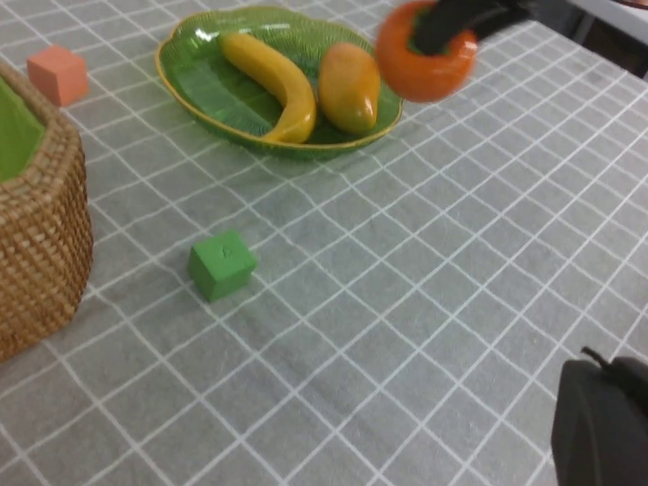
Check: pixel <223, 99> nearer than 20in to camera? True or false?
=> false
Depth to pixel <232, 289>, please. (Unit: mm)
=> 483mm
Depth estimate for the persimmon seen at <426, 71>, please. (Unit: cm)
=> 45.9cm
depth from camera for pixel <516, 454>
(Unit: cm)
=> 43.5cm
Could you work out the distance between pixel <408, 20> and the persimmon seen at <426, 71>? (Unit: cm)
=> 3.9cm
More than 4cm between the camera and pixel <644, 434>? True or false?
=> true
